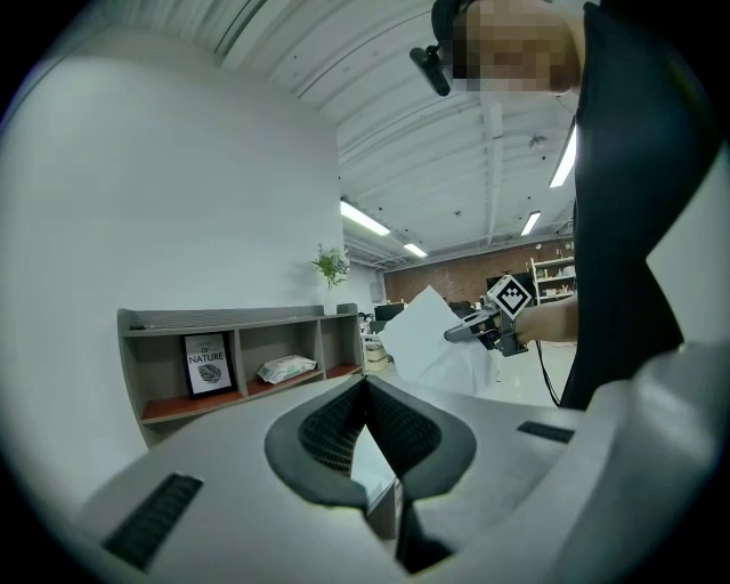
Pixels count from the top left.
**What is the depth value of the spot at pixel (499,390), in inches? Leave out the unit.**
68.8

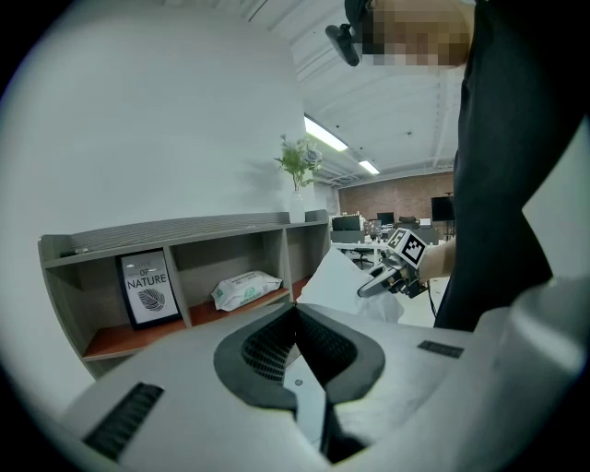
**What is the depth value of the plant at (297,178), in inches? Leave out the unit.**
20.3

